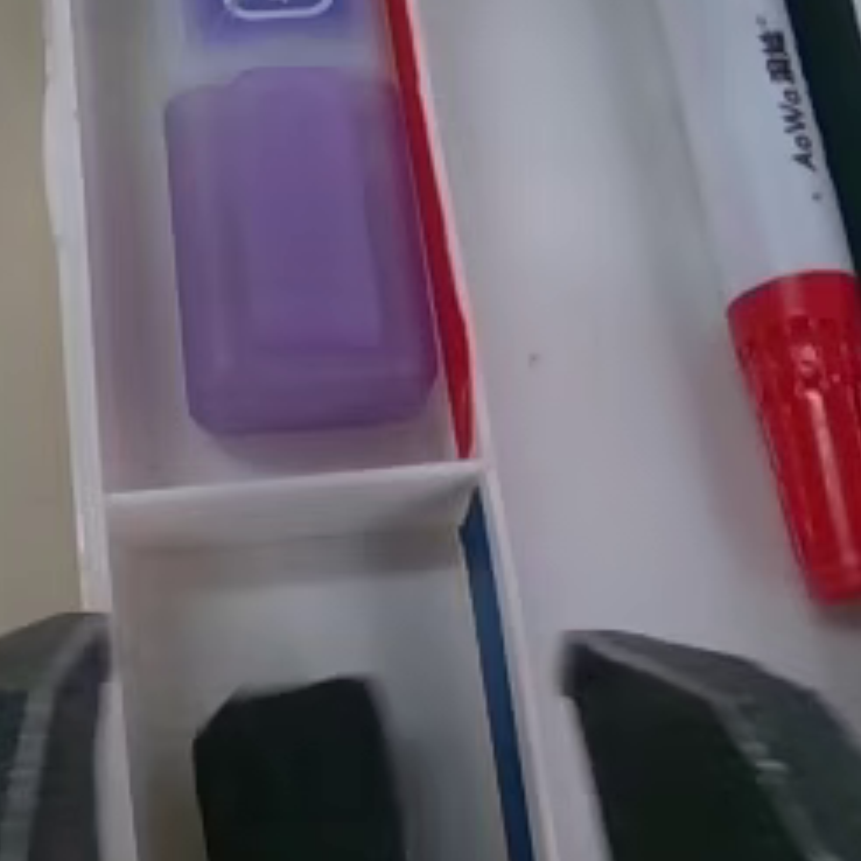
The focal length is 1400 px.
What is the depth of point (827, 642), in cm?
13.8
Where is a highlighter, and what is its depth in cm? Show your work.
Position in the image: (281, 204)
Endpoints: (160, 61), (386, 38)
Size in the image = sqrt((386 - 160)^2 + (61 - 38)^2) = 227 px
Real size: about 2.4 cm
Distance from the camera = focal length * real size / size in the image = 1400 * 2.4 / 227 = 14.8 cm
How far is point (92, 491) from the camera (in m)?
0.139
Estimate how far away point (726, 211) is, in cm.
14.9
